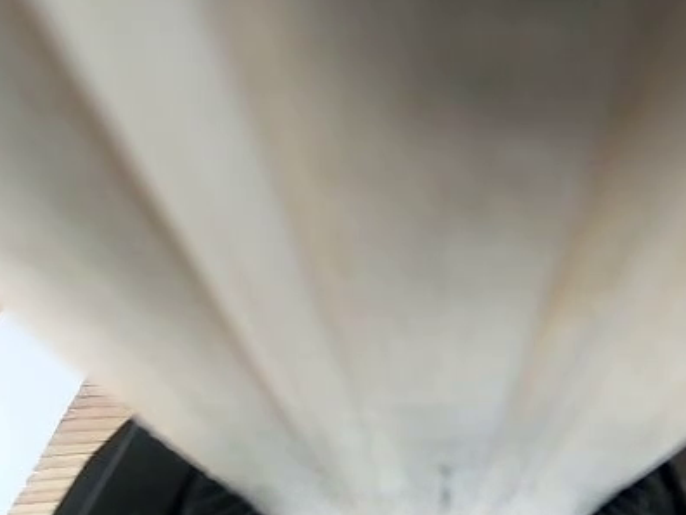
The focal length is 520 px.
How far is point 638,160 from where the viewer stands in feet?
0.132

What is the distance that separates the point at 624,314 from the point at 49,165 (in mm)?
53

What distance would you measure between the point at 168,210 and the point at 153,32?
0.046 feet

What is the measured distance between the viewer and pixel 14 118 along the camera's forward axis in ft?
0.150

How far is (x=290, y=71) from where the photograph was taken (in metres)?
0.041

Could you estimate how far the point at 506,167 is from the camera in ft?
0.135

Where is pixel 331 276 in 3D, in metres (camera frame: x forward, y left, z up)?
(0.048, 0.001, -0.002)

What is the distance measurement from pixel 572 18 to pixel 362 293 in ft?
0.092

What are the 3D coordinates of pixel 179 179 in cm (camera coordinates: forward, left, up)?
(4.6, 1.3, 0.6)

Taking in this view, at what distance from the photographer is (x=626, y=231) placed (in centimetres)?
4.3

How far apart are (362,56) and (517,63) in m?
0.011

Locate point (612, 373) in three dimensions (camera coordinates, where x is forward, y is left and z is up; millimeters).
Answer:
(51, -28, -12)

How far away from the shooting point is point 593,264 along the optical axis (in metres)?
0.045

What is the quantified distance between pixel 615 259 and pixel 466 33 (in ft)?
0.078

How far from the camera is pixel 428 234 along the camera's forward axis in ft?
0.147

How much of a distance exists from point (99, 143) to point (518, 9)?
0.112 ft

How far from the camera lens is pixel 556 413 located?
55 millimetres

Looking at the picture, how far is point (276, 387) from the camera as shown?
0.057m
